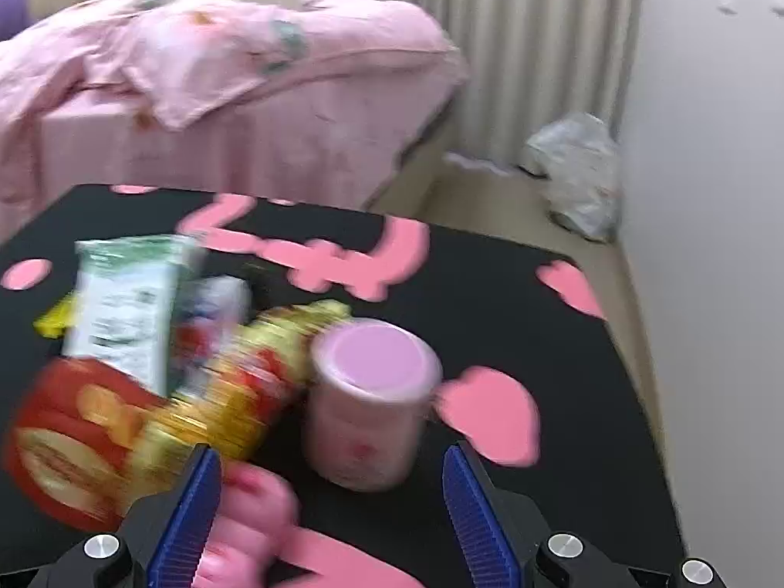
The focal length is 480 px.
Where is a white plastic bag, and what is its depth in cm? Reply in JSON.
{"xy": [576, 151], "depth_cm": 145.1}
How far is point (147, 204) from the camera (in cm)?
42.4
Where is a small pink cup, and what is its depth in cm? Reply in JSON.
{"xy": [375, 374], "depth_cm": 19.2}
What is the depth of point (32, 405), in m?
0.16
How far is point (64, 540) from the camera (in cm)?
17.7
